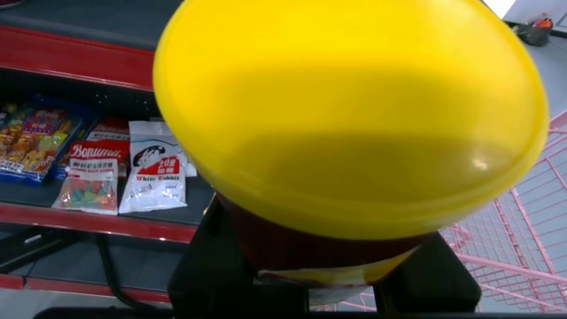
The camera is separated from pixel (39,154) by 62.9 centimeters.
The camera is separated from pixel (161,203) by 62.0 centimeters.
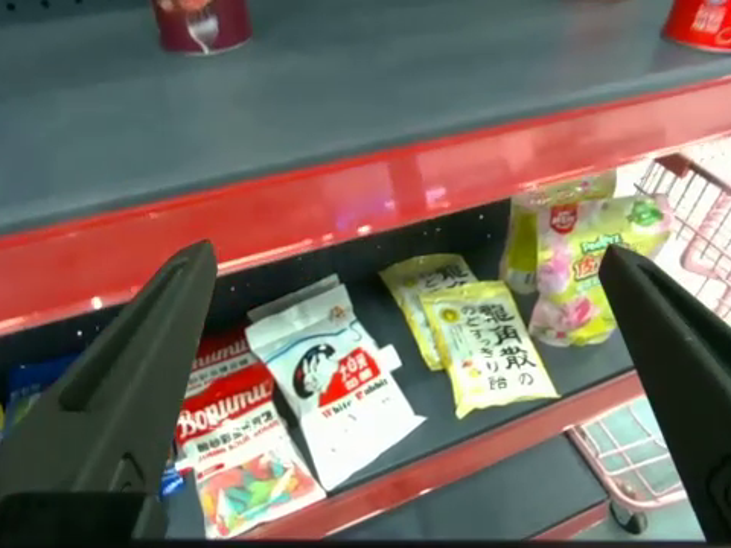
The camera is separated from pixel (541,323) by 66.0 centimeters.
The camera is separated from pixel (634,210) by 58.7 centimeters.
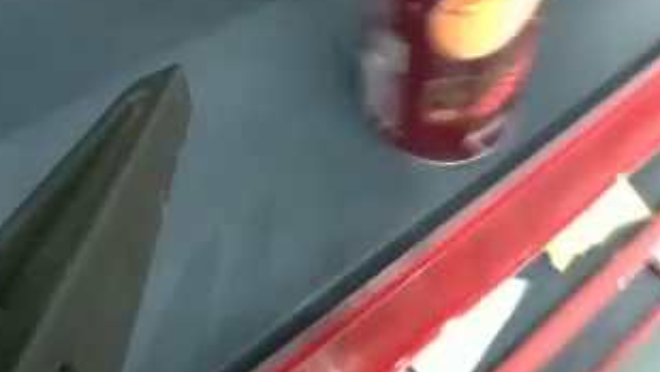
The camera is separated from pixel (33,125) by 30.4 centimeters.
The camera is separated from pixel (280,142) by 29.2 centimeters.
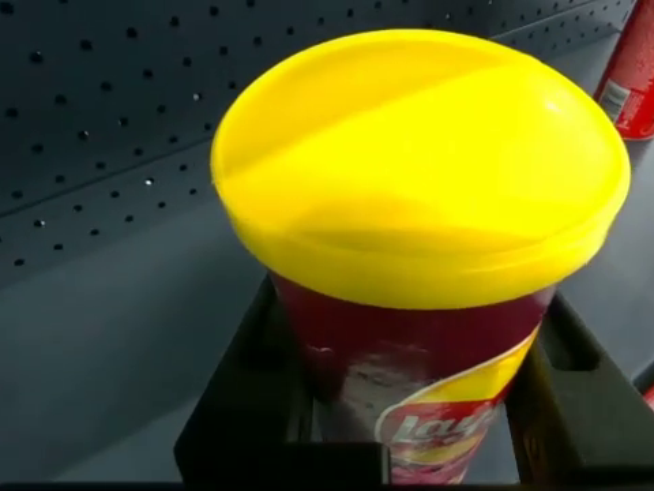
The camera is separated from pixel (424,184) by 6.0 centimeters.
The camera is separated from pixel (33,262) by 32.8 centimeters.
